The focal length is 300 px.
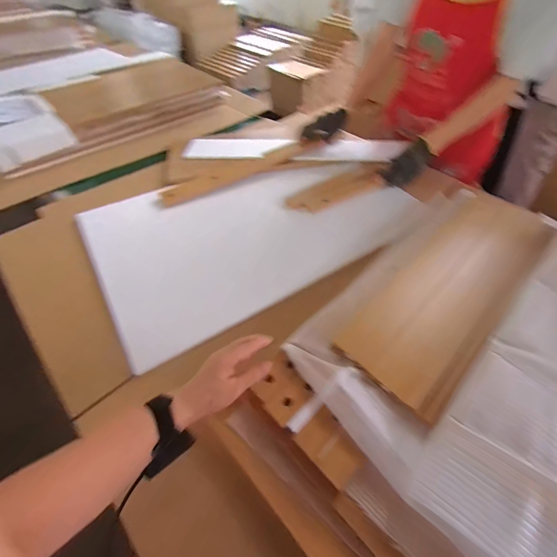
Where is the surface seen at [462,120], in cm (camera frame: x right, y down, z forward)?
(52.4, -45.0, 83.9)

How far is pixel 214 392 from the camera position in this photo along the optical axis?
1.289 feet

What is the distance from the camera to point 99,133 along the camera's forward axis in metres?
1.188

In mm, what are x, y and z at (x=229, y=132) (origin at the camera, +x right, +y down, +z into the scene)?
(-221, -656, 1324)

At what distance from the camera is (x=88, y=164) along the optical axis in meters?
1.224

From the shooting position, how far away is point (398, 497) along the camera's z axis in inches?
15.70

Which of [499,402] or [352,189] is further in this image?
[352,189]

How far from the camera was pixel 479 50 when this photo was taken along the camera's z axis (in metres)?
0.755

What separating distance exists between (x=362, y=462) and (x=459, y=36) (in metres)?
1.017

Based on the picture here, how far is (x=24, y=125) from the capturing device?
44.82 inches

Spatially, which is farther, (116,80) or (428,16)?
(116,80)

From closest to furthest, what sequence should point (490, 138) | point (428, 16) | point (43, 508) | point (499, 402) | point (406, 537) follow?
point (43, 508), point (406, 537), point (499, 402), point (428, 16), point (490, 138)

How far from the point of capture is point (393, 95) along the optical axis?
106.8 cm

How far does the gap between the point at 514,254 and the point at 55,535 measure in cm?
106.3

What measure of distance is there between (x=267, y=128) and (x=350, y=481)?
129.0 centimetres

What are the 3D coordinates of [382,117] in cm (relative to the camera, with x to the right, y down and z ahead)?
(39.8, -61.6, 112.9)

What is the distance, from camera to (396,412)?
46.4 centimetres

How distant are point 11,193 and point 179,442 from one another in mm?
1196

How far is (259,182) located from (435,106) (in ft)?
2.087

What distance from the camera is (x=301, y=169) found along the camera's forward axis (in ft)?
3.399

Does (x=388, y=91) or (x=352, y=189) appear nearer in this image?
(x=352, y=189)

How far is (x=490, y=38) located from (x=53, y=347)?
4.497 ft

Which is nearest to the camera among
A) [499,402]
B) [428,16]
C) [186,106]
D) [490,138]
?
[499,402]
